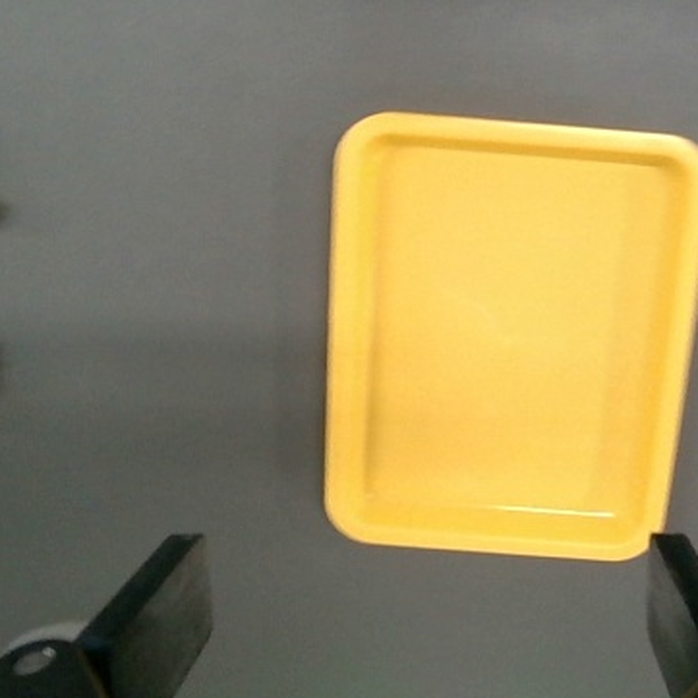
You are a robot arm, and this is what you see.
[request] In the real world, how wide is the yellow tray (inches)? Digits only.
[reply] 10.5
